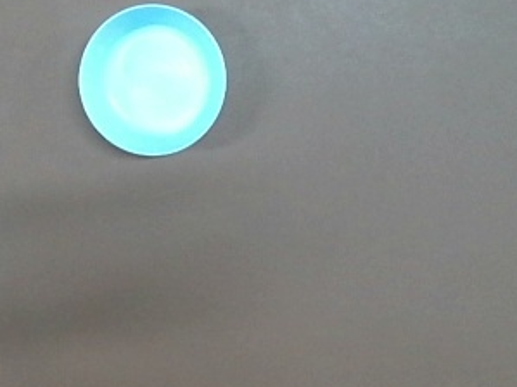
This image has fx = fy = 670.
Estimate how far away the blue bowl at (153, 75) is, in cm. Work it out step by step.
True span ~ 12.2 cm
Edges: (152, 4), (152, 154)
Apparent span = 154 - 4 = 150 px
Distance from the camera = focal length * true span / apparent span = 670 * 12.2 / 150 = 54.5 cm
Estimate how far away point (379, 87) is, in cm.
56.6
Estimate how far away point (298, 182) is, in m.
0.589
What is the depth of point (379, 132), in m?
0.574
